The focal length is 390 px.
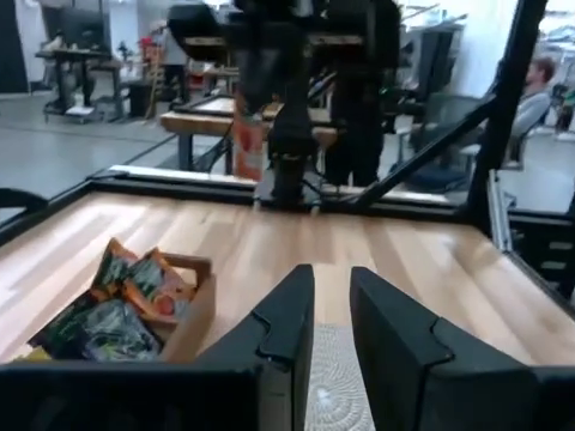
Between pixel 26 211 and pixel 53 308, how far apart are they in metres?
0.26

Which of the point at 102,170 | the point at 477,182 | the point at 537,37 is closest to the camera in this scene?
the point at 537,37

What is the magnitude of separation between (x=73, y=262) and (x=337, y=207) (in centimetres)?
44.2

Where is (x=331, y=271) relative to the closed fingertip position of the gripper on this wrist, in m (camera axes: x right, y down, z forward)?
(0.045, 0.056, 0.418)

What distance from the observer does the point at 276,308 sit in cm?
7.7

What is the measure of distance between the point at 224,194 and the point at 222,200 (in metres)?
0.01

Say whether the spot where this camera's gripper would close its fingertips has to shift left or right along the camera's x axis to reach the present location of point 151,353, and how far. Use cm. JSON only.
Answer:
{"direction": "left", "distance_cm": 12.1}

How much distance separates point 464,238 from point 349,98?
4.517 ft

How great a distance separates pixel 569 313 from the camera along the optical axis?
46.8cm

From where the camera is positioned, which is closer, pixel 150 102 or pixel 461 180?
pixel 461 180

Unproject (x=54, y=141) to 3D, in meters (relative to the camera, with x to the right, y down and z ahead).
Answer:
(-2.708, -0.857, 4.607)

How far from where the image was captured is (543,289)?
51.9cm

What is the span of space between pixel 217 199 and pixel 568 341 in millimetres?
580

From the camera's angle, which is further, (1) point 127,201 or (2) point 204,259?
(1) point 127,201

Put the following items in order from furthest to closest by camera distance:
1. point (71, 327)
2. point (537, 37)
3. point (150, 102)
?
point (150, 102), point (537, 37), point (71, 327)

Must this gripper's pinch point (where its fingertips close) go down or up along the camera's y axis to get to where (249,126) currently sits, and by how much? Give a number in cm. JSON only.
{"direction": "up", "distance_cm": 10.0}

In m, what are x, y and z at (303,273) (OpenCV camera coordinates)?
(0.004, 0.015, 0.100)

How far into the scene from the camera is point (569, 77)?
3762mm

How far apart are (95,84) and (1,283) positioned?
5652 mm

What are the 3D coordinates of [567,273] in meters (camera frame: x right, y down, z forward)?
(0.557, 0.116, 0.743)

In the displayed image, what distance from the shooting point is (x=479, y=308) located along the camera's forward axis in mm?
465

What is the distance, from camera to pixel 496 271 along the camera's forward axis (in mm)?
560

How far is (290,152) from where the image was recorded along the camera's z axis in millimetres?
695

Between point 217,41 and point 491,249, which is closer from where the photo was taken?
point 217,41

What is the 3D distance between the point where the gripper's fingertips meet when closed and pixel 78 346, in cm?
23.3

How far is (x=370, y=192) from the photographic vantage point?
0.73m

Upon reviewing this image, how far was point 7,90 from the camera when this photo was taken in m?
4.81
